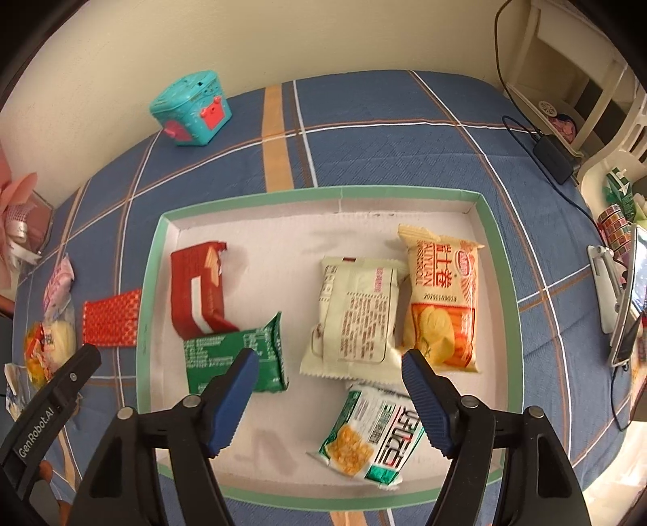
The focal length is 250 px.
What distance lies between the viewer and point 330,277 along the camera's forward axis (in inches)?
6.54

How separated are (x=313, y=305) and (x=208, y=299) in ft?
0.250

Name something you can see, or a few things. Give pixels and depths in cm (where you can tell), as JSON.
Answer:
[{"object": "shelf", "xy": [566, 101]}, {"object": "green-rimmed white tray", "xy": [150, 283], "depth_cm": 17.3}, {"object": "white-green corn packet", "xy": [372, 437], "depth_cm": 12.7}, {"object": "green packet", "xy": [231, 354]}, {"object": "red patterned packet", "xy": [111, 318]}, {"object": "cream packet", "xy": [356, 316], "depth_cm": 15.1}]

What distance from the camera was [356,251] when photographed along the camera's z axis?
0.191 m

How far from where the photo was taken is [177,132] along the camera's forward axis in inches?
8.96

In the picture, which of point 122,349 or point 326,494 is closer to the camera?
point 326,494

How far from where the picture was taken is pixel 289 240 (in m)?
0.198

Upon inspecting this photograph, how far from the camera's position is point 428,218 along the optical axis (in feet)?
0.642

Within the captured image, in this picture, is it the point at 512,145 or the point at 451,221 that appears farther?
the point at 512,145

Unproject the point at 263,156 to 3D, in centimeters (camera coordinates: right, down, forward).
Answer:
(-6.6, -13.2, 22.5)

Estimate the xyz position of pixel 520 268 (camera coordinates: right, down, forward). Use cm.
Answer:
(17.5, -1.5, 17.7)

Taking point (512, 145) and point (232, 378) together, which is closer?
point (232, 378)

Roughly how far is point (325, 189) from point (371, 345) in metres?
0.117

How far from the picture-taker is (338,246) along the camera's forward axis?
19.4cm

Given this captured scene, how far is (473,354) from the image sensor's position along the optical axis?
0.133 m

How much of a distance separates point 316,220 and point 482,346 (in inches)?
6.61

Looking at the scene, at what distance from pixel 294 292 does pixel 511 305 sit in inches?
6.49

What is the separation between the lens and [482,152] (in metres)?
0.218
